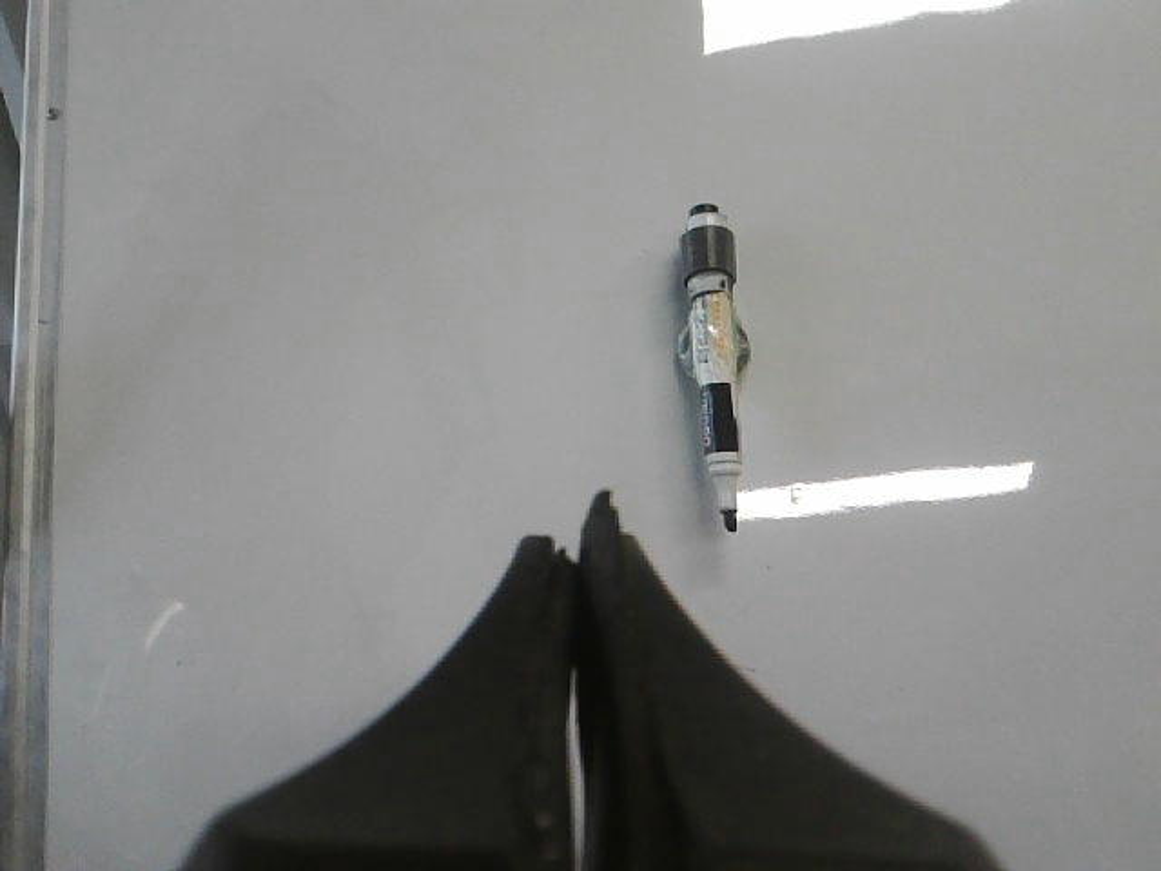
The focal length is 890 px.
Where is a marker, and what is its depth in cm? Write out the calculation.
Location: (712, 343)
Opposite edges: (713, 205), (713, 487)
Size in the image = 487 - 205 = 282 px
Physical size ~ 11.7 cm
Distance from the camera = focal length * physical size / size in the image = 890 * 11.7 / 282 = 36.9 cm
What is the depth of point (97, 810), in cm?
36.7
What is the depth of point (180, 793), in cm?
36.6
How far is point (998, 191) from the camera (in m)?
0.387
